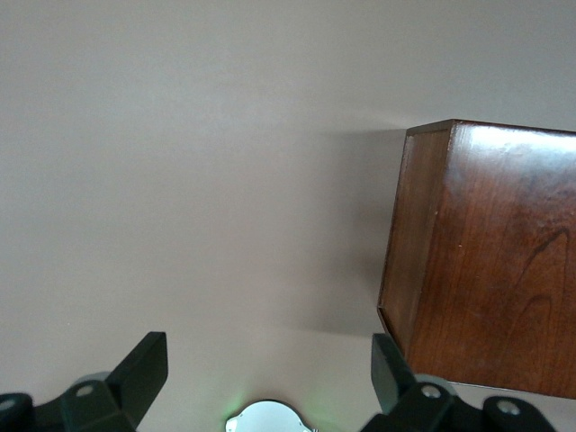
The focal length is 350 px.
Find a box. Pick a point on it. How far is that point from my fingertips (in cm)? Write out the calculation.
Where the fingertips would meet: at (268, 351), depth ~ 16.4 cm
Box: at (487, 261), depth ~ 43.6 cm
Forward = object depth - fingertip depth = 43.6 - 16.4 = 27.2 cm
Right of the fingertips ~ 25.8 cm
Down from the fingertips ~ -1.0 cm
Total distance = sqrt(forward**2 + right**2 + down**2) = sqrt(27.2**2 + 25.8**2 + (-1.0)**2) = 37.5 cm
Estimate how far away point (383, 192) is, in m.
0.638
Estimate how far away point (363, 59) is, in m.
0.597
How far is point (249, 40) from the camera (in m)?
0.602
